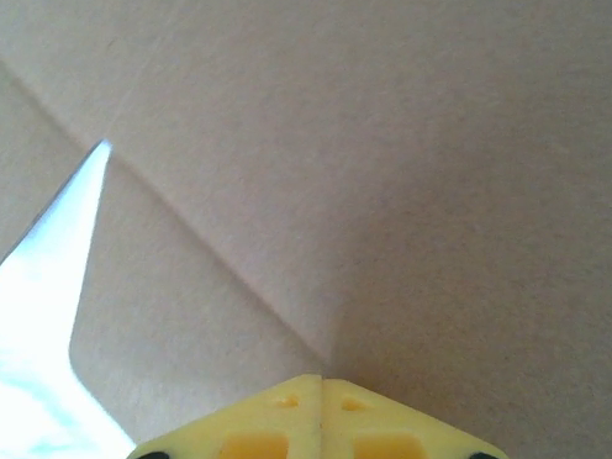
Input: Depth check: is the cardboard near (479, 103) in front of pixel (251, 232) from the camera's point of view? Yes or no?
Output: Yes
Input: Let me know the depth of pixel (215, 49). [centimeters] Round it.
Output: 9 centimetres
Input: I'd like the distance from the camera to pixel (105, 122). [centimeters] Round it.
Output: 11 centimetres
